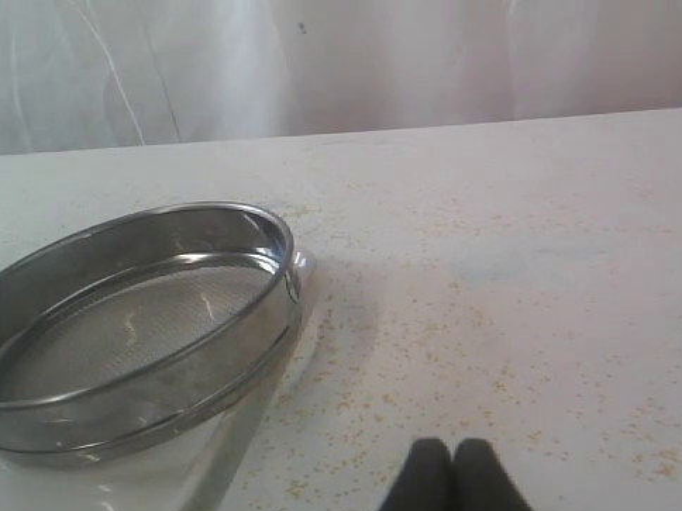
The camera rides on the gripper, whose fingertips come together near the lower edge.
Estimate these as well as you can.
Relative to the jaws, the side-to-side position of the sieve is 0.194 meters left.
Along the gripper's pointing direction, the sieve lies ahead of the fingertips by 0.336 meters.
